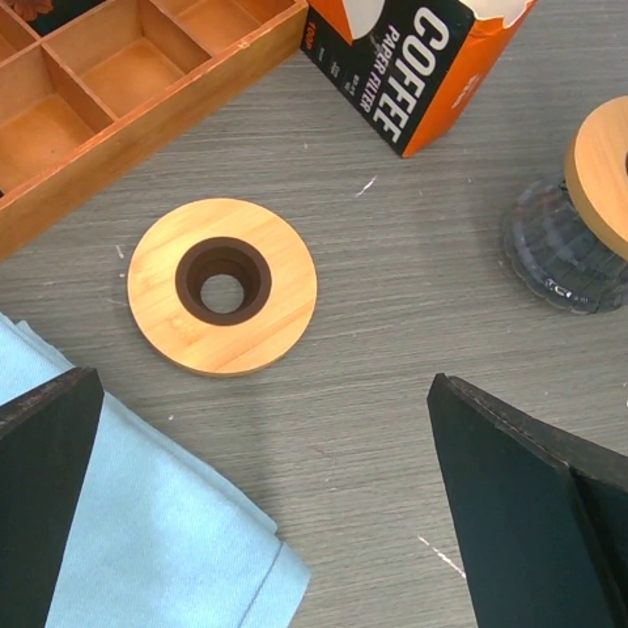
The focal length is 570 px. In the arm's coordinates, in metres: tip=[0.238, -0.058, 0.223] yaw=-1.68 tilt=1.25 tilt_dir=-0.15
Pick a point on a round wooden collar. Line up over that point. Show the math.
Round wooden collar: pixel (219, 236)
Where the gripper would land: (229, 472)
Offset right in the picture ≈ -0.011 m
Offset up in the picture ≈ 0.146 m
Picture right, in the arm's axes = (cos(yaw), sin(yaw)) = (cos(-1.68), sin(-1.68)) = (-0.109, -0.994)
Picture up, in the arm's axes = (-sin(yaw), cos(yaw)) = (0.994, -0.109)
Move = offset right · picture right + offset up · picture up = -0.011 · (-0.109, -0.994) + 0.146 · (0.994, -0.109) = (0.146, -0.005) m
Goal = tip + move = (0.238, -0.058) + (0.146, -0.005) = (0.384, -0.063) m
Length of the move = √(0.146² + (-0.005)²) = 0.146 m
Lined up already (within 0.02 m)? 0.146 ≥ 0.02, so no
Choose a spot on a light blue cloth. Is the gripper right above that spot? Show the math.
Light blue cloth: pixel (175, 559)
Where the gripper would land: (229, 472)
Offset right in the picture ≈ -0.027 m
Offset up in the picture ≈ -0.048 m
Picture right, in the arm's axes = (cos(yaw), sin(yaw)) = (cos(-1.68), sin(-1.68)) = (-0.109, -0.994)
Picture up, in the arm's axes = (-sin(yaw), cos(yaw)) = (0.994, -0.109)
Move = offset right · picture right + offset up · picture up = -0.027 · (-0.109, -0.994) + (-0.048) · (0.994, -0.109) = (-0.045, 0.032) m
Goal = tip + move = (0.238, -0.058) + (-0.045, 0.032) = (0.193, -0.026) m
Length of the move = √((-0.045)² + 0.032²) = 0.055 m
Lined up (within 0.02 m)? 0.055 ≥ 0.02, so no
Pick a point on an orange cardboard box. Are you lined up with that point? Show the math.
Orange cardboard box: pixel (407, 52)
Where the gripper would land: (229, 472)
Offset right in the picture ≈ 0.108 m
Offset up in the picture ≈ 0.257 m
Picture right, in the arm's axes = (cos(yaw), sin(yaw)) = (cos(-1.68), sin(-1.68)) = (-0.109, -0.994)
Picture up, in the arm's axes = (-sin(yaw), cos(yaw)) = (0.994, -0.109)
Move = offset right · picture right + offset up · picture up = 0.108 · (-0.109, -0.994) + 0.257 · (0.994, -0.109) = (0.244, -0.135) m
Goal = tip + move = (0.238, -0.058) + (0.244, -0.135) = (0.482, -0.193) m
Length of the move = √(0.244² + (-0.135)²) = 0.279 m
Lined up (within 0.02 m)? 0.279 ≥ 0.02, so no
